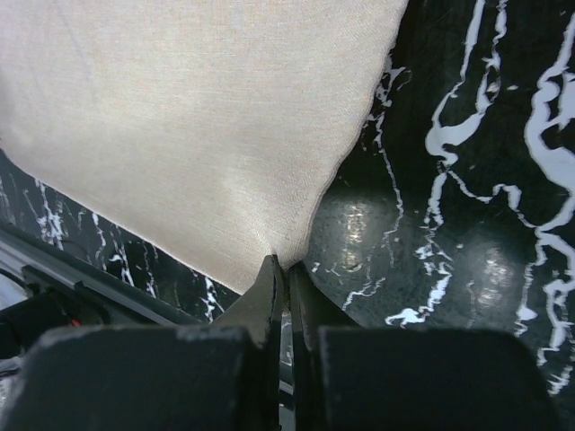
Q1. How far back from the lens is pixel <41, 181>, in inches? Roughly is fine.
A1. 16

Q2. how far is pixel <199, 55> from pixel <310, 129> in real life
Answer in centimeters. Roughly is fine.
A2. 9

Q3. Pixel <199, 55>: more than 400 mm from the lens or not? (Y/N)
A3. N

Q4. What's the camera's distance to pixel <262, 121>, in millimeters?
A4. 213

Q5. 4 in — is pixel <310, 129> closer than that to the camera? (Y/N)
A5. N

